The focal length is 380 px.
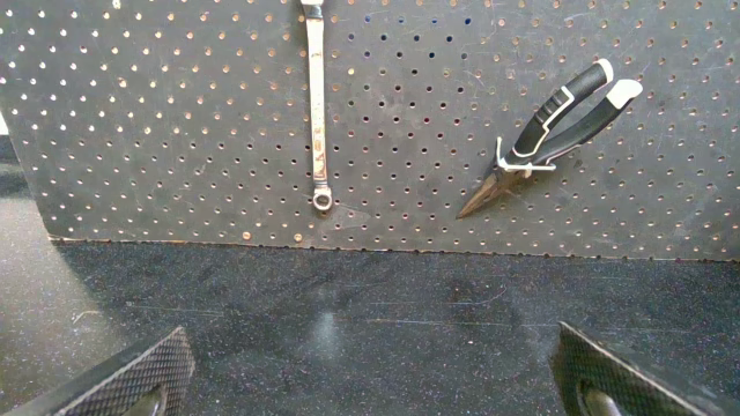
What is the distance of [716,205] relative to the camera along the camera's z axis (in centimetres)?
33.9

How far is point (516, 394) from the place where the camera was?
24.5cm

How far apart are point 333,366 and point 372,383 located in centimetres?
3.0

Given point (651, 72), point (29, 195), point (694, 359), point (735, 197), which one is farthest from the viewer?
point (29, 195)

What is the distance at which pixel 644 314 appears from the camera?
305 mm

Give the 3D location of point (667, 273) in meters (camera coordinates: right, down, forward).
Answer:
(0.288, 0.060, 0.350)

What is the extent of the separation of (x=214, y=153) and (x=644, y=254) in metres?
0.42

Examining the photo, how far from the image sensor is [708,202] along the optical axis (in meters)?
0.34

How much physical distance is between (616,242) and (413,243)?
0.646 feet

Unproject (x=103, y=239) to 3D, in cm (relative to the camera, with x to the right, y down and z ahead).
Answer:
(-27.1, 3.2, 39.0)

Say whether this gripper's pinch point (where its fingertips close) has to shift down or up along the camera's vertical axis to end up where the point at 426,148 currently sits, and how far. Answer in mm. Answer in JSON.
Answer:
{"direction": "up", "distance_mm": 89}

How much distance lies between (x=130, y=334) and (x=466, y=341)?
25.7cm

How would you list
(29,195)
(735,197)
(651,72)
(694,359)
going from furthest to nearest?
(29,195) → (735,197) → (651,72) → (694,359)

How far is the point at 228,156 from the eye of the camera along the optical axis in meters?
0.34

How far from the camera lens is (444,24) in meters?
0.29

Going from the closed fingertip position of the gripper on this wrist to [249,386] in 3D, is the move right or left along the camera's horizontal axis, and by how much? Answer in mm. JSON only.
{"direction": "left", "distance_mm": 76}

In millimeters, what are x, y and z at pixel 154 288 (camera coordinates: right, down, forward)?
(-184, 70, 330)

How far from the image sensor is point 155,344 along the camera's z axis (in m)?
0.09

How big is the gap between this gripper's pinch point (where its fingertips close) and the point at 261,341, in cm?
21.0

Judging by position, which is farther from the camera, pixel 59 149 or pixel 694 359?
pixel 59 149

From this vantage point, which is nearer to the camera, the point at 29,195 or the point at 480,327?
the point at 480,327

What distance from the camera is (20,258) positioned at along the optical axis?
1.198ft

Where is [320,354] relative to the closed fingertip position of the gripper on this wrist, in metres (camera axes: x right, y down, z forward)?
(-0.030, 0.070, 0.175)

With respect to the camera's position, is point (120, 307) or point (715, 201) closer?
point (120, 307)

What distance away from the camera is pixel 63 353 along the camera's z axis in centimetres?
27.1

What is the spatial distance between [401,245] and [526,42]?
0.21 metres

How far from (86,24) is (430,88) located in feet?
0.94
